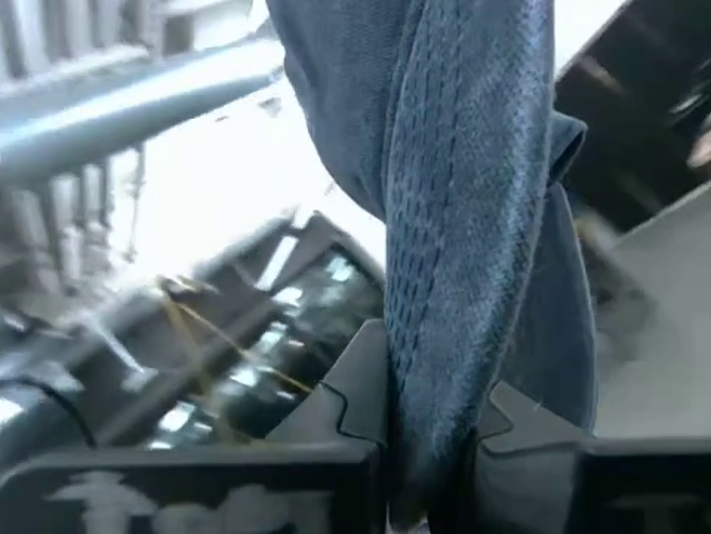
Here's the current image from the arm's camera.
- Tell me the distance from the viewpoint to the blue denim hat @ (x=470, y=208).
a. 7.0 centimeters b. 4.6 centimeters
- a.
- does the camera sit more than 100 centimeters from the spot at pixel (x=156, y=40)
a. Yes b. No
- a.
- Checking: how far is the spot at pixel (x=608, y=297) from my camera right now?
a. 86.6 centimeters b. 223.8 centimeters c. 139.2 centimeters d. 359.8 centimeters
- d.
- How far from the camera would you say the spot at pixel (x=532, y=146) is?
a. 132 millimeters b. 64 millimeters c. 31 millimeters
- b.
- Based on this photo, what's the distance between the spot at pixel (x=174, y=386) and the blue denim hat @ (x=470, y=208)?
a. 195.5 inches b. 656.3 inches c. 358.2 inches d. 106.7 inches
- a.
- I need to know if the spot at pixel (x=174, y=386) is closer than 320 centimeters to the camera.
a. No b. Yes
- a.
